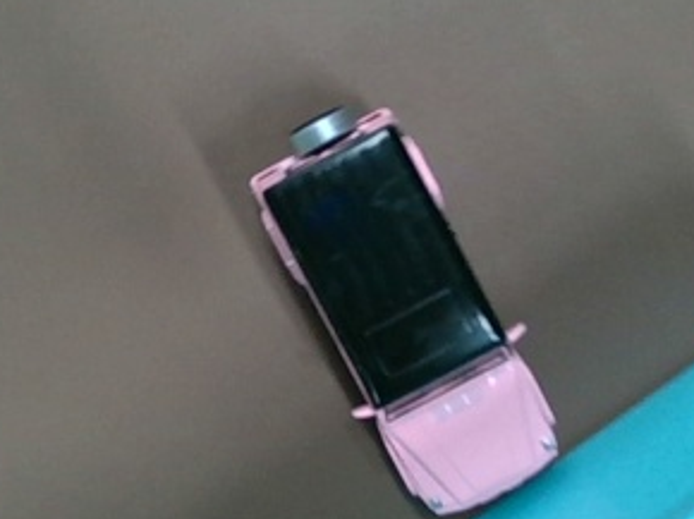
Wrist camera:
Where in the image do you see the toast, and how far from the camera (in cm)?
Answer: I can't see the toast here.
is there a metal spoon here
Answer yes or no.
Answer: no
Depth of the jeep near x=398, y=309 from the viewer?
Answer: 26.4 centimetres
